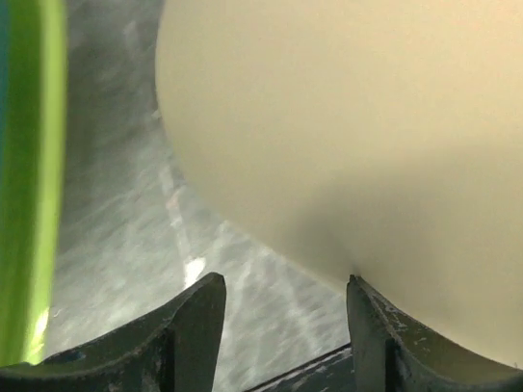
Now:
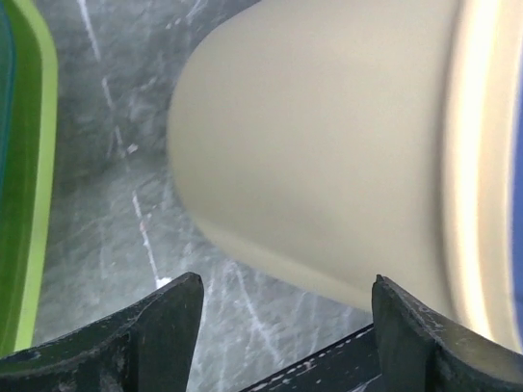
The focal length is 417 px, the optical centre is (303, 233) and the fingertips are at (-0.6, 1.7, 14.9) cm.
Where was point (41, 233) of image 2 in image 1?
[53, 213]
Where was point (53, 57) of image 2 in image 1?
[56, 4]
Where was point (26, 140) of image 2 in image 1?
[30, 106]
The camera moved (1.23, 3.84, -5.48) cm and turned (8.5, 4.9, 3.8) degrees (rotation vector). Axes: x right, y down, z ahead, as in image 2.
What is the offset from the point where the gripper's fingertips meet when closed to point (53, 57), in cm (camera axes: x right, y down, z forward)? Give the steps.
In image 1: (56, 4)
Lens distortion: small
Without the rotation = (56, 4) rotated by (-8.5, -4.9, -3.8) degrees = (11, 86)
Shift in x = 11 − 53 = -42 px
Pixels from centre = 11 − 303 = -292 px
Depth = (focal length × move right − pixels from centre × move ahead) ÷ shift = (417 × 1.23 − (-292) × (-5.48)) ÷ (-42) = (512.91 − 1600.16) ÷ (-42) = -1087.25 ÷ (-42) = 25.9 cm
Right of the camera ≈ -15.7 cm
Down from the camera ≈ -11.2 cm
Offset = (right, down, depth) − fingertips = (-15.7, -11.2, 25.9) − (-0.6, 1.7, 14.9) = (-15.1, -12.9, 11.0) cm
Between the fingers? no
